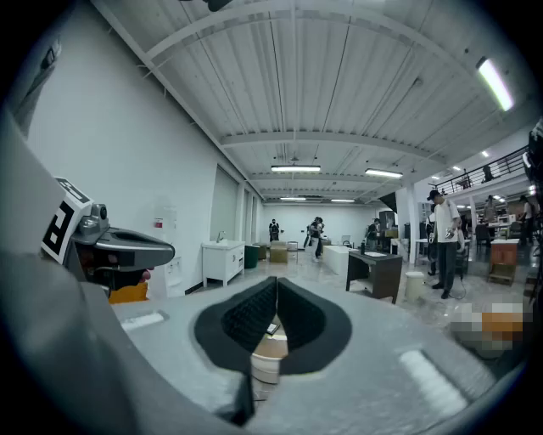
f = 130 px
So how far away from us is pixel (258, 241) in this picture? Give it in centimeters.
520.6
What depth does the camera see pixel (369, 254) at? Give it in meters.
1.693
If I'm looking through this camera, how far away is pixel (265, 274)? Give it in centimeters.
297.2
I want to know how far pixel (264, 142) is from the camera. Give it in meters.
2.206
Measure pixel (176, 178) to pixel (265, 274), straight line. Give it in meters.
2.750
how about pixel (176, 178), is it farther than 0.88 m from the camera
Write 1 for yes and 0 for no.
1
